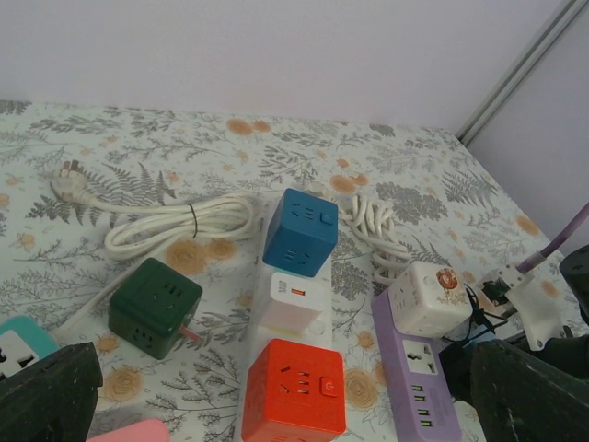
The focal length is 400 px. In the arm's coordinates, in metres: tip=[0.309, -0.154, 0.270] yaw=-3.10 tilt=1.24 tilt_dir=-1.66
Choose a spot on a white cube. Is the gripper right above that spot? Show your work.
White cube: at (428, 296)
Going straight down, the gripper lands: below the picture
Error right in the picture ≈ 0.210 m
Error up in the picture ≈ 0.170 m
Picture right, in the arm's axes = (cos(yaw), sin(yaw)) = (cos(-3.10), sin(-3.10)) = (-0.999, -0.042)
Picture up, in the arm's axes = (-sin(yaw), cos(yaw)) = (0.042, -0.999)
Move = error right · picture right + error up · picture up = 0.210 · (-0.999, -0.042) + 0.170 · (0.042, -0.999) = (-0.203, -0.179) m
New position = tip + move = (0.309, -0.154) + (-0.203, -0.179) = (0.106, -0.333) m
Distance to move = √((-0.203)² + (-0.179)²) = 0.271 m
Lined up (within 0.02 m)? 0.271 ≥ 0.02, so no
